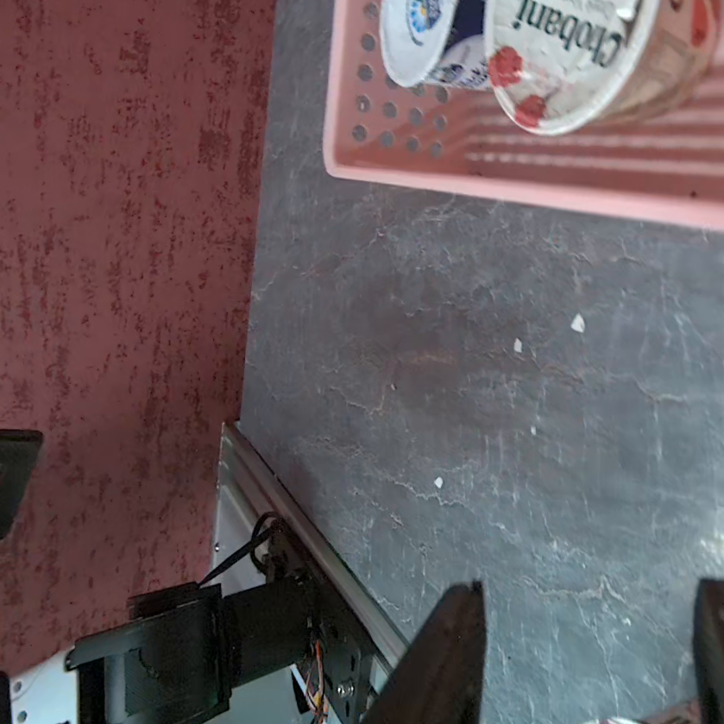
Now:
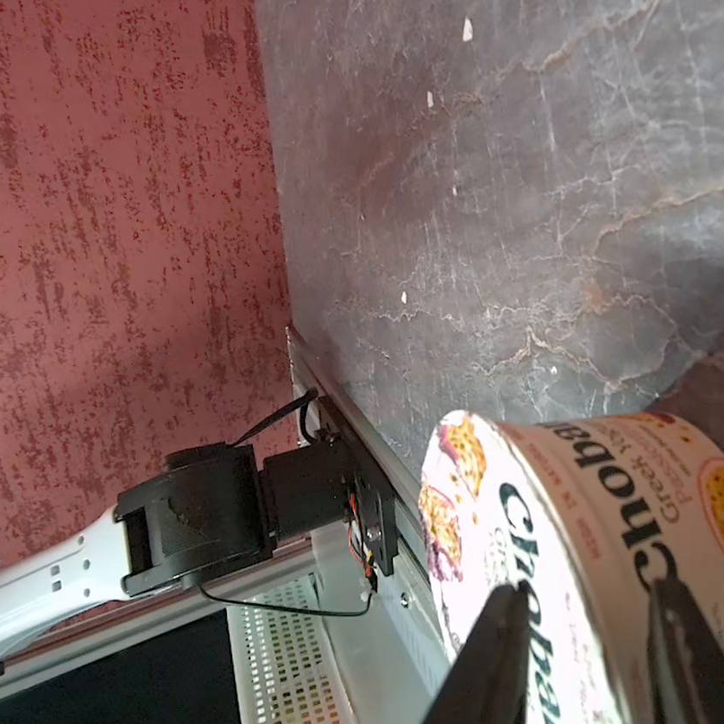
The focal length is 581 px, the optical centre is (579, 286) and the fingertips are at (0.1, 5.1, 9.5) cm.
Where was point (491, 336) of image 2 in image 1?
[554, 565]
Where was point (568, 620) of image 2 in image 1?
out of view
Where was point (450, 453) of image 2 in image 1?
out of view
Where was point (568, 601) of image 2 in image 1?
out of view
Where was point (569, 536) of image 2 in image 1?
out of view
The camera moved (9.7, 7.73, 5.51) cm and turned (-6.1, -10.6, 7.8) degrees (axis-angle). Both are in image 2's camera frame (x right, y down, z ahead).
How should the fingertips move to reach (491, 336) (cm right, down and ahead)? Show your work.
Match in image 1: (554, 565)
Lens distortion: small
Without the rotation = (554, 565) rotated by (6.1, 10.6, -7.8) degrees = (694, 489)
Parallax in x = 694 - 491 = 203 px
Pixels from centre = 694 - 579 = 115 px
Depth = (focal length * move right - pixels from centre * move ahead) / parallax = (581 * 9.7 - 115 * 5.51) / 203 = (5635.7 - 633.65) / 203 = 5002.05 / 203 = 24.6 cm
Right of the camera = (x - centre x) * depth / focal length = (491 - 579) * 24.6 / 581 = -3.7 cm
Down from the camera = (y - centre y) * depth / focal length = (336 - 286) * 24.6 / 581 = 2.1 cm
From the fingertips = (right, down, depth) - fingertips = (-3.7, 2.1, 24.6) - (0.1, 5.1, 9.5) = (-3.8, -3.0, 15.1) cm
Is that point where the fingertips would close? no
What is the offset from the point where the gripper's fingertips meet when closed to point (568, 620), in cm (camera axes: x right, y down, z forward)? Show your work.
Match in image 1: out of view, so can't triangulate
Estimated depth ~ 10.8 cm
Right of the camera ~ -0.2 cm
Down from the camera ~ 5.8 cm
From the fingertips = (right, down, depth) - fingertips = (-0.2, 5.8, 10.8) - (0.1, 5.1, 9.5) = (-0.3, 0.7, 1.3) cm
Is that point where the fingertips would close? maybe
